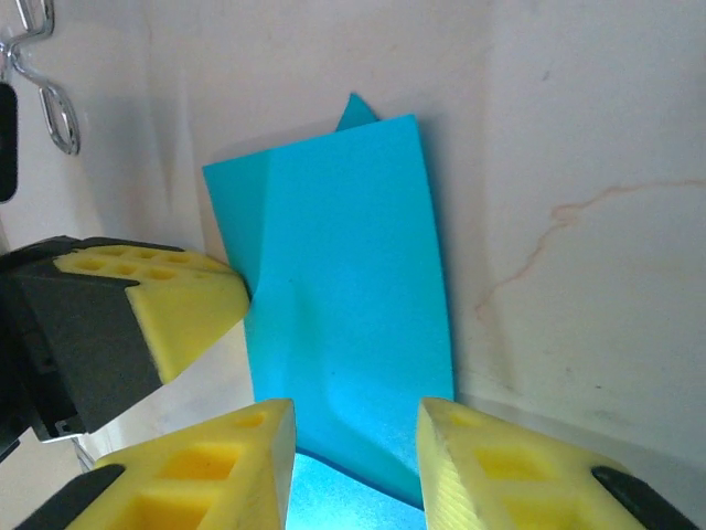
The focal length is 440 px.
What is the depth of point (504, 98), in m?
0.079
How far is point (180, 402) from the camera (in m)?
0.256
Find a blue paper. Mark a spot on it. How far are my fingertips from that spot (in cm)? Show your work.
Where the fingertips would meet: at (357, 420), depth ≈ 9.4 cm
Blue paper: at (324, 218), depth ≈ 11.9 cm
Forward = object depth − fingertip depth = 11.9 − 9.4 = 2.5 cm
Right of the fingertips ≈ -0.8 cm
Down from the fingertips ≈ -4.6 cm
Distance = √(forward² + right² + down²) = √(2.5² + (-0.8)² + (-4.6)²) = 5.3 cm
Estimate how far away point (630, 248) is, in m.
0.071
